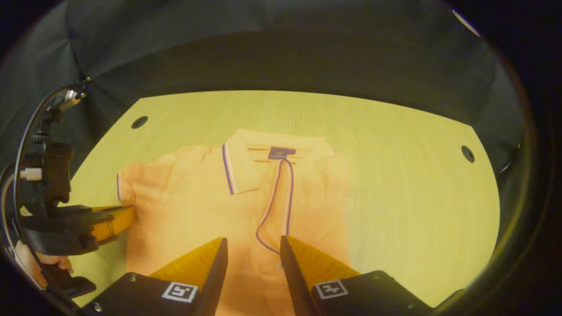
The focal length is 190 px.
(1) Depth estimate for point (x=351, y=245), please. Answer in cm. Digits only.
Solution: 18.9
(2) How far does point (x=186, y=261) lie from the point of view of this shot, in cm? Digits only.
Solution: 9.0
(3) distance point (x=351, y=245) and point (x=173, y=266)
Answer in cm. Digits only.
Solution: 19.2
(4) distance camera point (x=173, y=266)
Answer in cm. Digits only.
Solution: 8.0
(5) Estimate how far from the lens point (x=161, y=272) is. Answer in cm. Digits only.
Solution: 7.1
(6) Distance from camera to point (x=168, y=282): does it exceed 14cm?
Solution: no
